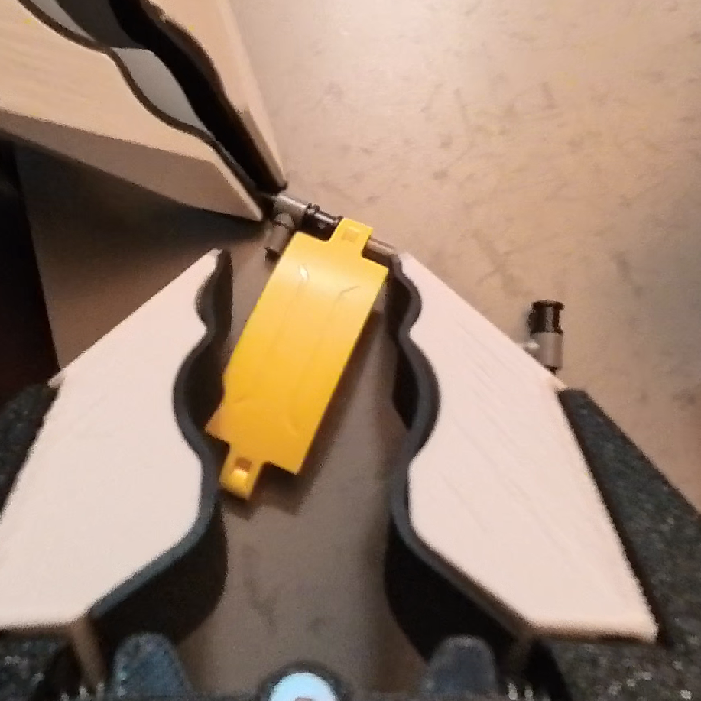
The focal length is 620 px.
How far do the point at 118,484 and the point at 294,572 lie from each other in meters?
0.076

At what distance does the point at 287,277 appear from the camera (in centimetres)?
14.1

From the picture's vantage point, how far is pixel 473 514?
3.00 inches

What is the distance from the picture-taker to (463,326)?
0.109 metres

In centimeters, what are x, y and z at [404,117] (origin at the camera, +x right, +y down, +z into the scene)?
(1.4, -6.3, 16.4)

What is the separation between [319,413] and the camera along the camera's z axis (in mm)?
137

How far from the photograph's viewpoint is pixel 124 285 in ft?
0.505

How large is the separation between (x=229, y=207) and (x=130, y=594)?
10.3 cm

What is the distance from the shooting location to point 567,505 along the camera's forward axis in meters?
0.078

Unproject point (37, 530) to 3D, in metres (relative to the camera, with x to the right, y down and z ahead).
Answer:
(-0.037, 0.021, 0.071)

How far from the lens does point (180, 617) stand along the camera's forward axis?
71 mm

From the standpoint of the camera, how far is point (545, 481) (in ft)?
0.266

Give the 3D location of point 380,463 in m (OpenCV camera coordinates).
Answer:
(0.006, 0.026, 0.148)

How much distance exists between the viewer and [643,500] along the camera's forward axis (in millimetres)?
79
